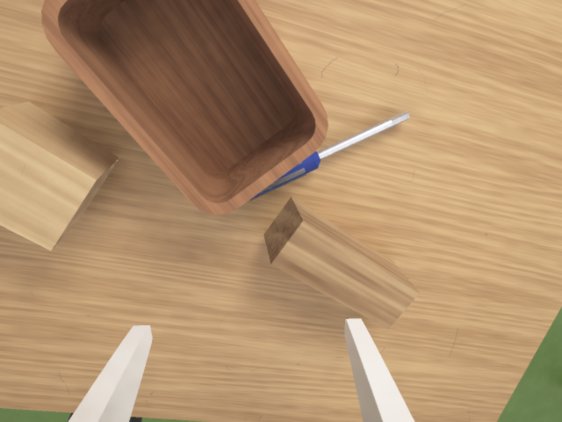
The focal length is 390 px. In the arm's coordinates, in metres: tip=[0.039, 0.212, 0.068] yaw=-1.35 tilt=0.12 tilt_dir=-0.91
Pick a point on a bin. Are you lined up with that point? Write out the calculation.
Bin: at (195, 89)
Spot straight below the gripper: (241, 251)
Offset right in the image ≈ -0.018 m
Offset up in the image ≈ 0.092 m
Image right, in the arm's axes = (cos(yaw), sin(yaw)) = (cos(-1.35), sin(-1.35)) = (0.219, -0.976)
Image up, in the arm's axes = (-sin(yaw), cos(yaw)) = (0.976, 0.219)
Move = offset right · image right + offset up · image up = -0.018 · (0.219, -0.976) + 0.092 · (0.976, 0.219) = (0.086, 0.038) m
New position = tip + move = (0.039, 0.212) + (0.086, 0.038) = (0.125, 0.250) m
Length of the move = √(0.086² + 0.038²) = 0.094 m
Lined up (within 0.02 m)? 0.094 ≥ 0.02, so no
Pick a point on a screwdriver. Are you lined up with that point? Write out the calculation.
Screwdriver: at (332, 150)
Spot straight below the gripper: (241, 251)
Offset right in the image ≈ 0.051 m
Offset up in the image ≈ 0.059 m
Image right, in the arm's axes = (cos(yaw), sin(yaw)) = (cos(-1.35), sin(-1.35)) = (0.219, -0.976)
Image up, in the arm's axes = (-sin(yaw), cos(yaw)) = (0.976, 0.219)
Move = offset right · image right + offset up · image up = 0.051 · (0.219, -0.976) + 0.059 · (0.976, 0.219) = (0.069, -0.037) m
New position = tip + move = (0.039, 0.212) + (0.069, -0.037) = (0.108, 0.175) m
Length of the move = √(0.069² + (-0.037)²) = 0.078 m
Lined up (within 0.02 m)? 0.078 ≥ 0.02, so no
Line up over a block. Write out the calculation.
Block: at (46, 173)
Spot straight below the gripper: (241, 251)
Offset right in the image ≈ -0.079 m
Offset up in the image ≈ 0.063 m
Image right, in the arm's axes = (cos(yaw), sin(yaw)) = (cos(-1.35), sin(-1.35)) = (0.219, -0.976)
Image up, in the arm's axes = (-sin(yaw), cos(yaw)) = (0.976, 0.219)
Move = offset right · image right + offset up · image up = -0.079 · (0.219, -0.976) + 0.063 · (0.976, 0.219) = (0.044, 0.091) m
New position = tip + move = (0.039, 0.212) + (0.044, 0.091) = (0.083, 0.303) m
Length of the move = √(0.044² + 0.091²) = 0.101 m
Lined up before moving (within 0.02 m)? 0.101 ≥ 0.02, so no
